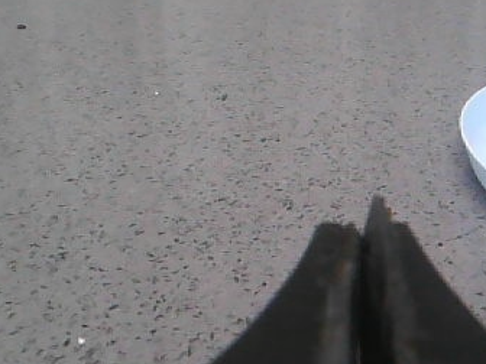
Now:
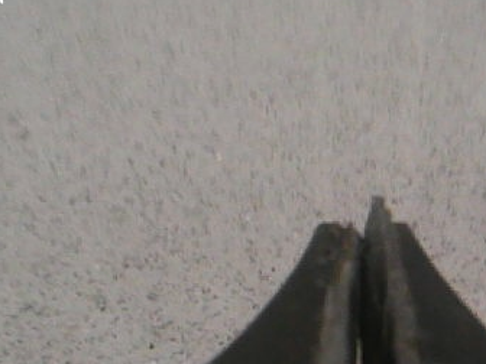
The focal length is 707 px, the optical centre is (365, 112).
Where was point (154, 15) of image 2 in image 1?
[337, 40]
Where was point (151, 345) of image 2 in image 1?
hidden
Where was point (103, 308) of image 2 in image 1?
[290, 209]
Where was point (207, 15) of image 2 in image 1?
[384, 43]
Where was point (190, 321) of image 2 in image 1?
hidden
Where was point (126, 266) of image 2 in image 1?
[312, 185]
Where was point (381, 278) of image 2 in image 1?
on the gripper
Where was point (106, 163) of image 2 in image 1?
[294, 121]
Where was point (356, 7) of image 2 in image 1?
out of view
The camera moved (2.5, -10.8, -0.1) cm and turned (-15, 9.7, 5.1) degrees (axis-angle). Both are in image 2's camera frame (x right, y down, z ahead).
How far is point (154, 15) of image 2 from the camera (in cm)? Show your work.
Match in image 1: (337, 40)
Lens distortion: small
Corrected for the turn = (337, 40) rotated by (15, -9.7, -5.1) degrees = (193, -152)
Disparity in y = -152 − 15 = -167 px
Pixels from centre = -152 − 112 = -264 px
Depth = (focal length × move down − pixels from centre × move ahead) ÷ disparity = (707 × (-10.8) − (-264) × (-0.1)) ÷ (-167) = (-7635.6 − 26.4) ÷ (-167) = -7662 ÷ (-167) = 45.9 cm
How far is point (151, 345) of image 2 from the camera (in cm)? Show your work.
Match in image 1: hidden, so can't triangulate
Estimated depth ≈ 27.0 cm
